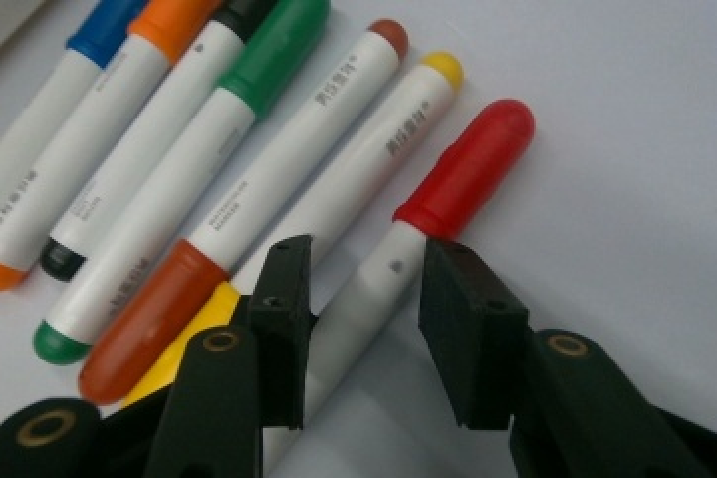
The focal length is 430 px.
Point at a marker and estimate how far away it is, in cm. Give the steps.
Location: (94, 297)
Edge pixels: (161, 162), (200, 190)
Size in the image = √((200 − 161)² + (190 − 162)²) = 48 px
Physical size ≈ 1.4 cm
Distance = focal length × physical size ÷ size in the image = 430 × 1.4 ÷ 48 = 12.5 cm
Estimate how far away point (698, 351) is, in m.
0.108
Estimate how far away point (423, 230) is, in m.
0.113
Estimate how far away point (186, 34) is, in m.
0.143
